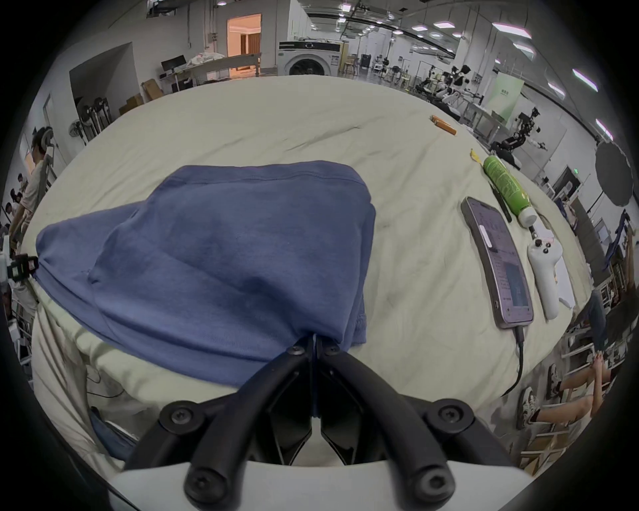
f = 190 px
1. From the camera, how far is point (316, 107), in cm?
about 32.4 cm
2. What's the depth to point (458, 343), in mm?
about 114 mm
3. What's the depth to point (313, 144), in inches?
about 9.0 in
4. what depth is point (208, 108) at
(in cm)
about 32.8 cm
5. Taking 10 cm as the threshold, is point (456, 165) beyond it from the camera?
yes
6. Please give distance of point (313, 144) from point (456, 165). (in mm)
about 262 mm
